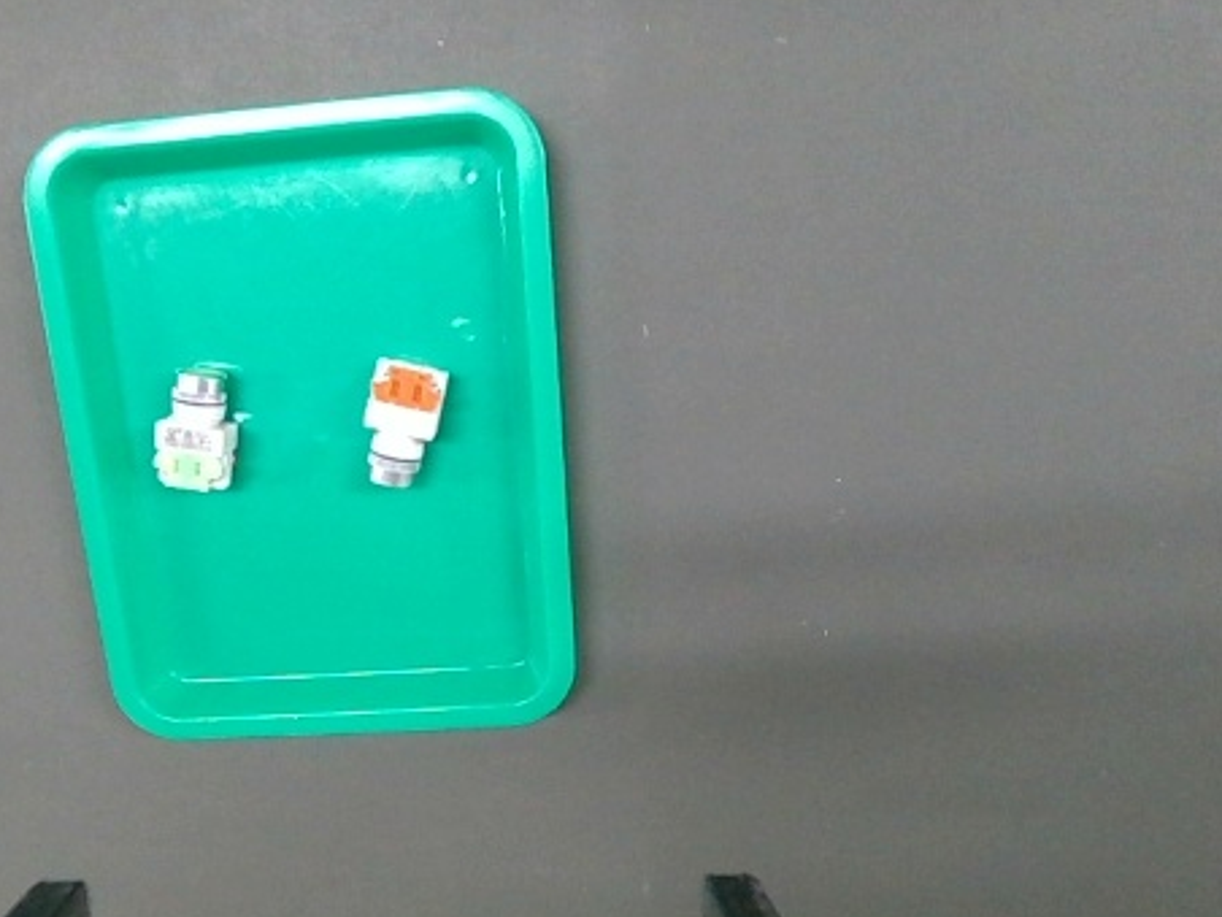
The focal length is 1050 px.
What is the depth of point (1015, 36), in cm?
49.8
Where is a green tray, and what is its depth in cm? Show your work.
Pixel: (263, 244)
Opposite edges: (279, 109), (327, 732)
Apparent size = √((327 − 279)² + (732 − 109)²) = 625 px
Real size ≈ 33.1 cm
Depth = focal length × real size / apparent size = 1050 × 33.1 / 625 = 55.6 cm
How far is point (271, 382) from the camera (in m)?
0.571
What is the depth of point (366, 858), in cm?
64.6
